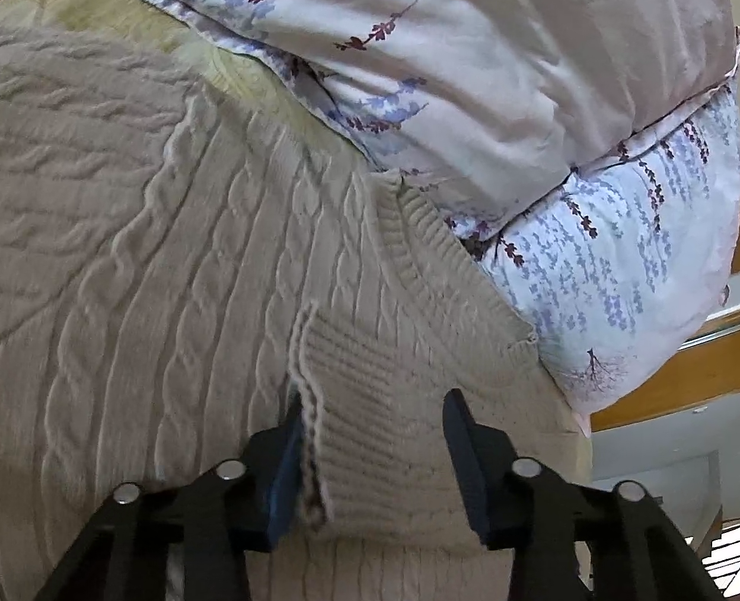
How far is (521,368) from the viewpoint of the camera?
11.29 inches

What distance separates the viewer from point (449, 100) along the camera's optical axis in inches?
6.38

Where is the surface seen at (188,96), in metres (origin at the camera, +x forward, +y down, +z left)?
(0.107, -0.076, 0.067)

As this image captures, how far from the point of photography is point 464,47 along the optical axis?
0.143m

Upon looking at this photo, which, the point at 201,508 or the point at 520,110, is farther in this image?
the point at 520,110

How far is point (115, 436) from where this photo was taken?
68 millimetres

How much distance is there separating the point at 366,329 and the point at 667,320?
0.360 metres

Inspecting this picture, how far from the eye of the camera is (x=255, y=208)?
0.125m

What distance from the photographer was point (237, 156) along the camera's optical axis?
0.122 meters

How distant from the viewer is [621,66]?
15.0 cm

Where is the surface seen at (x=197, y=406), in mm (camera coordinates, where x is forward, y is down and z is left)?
(89, 29, 48)

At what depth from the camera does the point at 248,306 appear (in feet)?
0.372

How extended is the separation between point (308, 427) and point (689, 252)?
15.39 inches

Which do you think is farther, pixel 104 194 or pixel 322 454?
pixel 322 454

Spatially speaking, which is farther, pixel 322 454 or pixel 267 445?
pixel 322 454

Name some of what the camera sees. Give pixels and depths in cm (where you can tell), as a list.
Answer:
- ribbed cuff (378, 435): 14.2 cm
- beige cable-knit sweater (105, 293)

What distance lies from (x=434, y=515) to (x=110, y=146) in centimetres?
20.2

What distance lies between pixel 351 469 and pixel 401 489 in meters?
0.034
